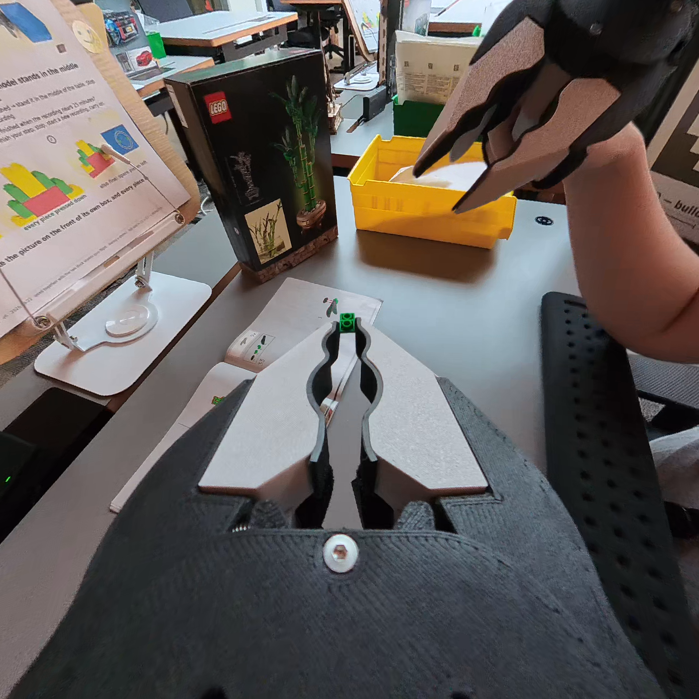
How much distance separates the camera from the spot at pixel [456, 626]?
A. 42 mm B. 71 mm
A

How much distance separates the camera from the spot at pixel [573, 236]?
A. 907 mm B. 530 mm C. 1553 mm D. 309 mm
D

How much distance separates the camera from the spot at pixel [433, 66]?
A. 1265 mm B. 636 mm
B

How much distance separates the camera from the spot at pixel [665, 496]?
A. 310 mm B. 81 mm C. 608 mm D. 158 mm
A

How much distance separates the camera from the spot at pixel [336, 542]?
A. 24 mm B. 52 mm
B

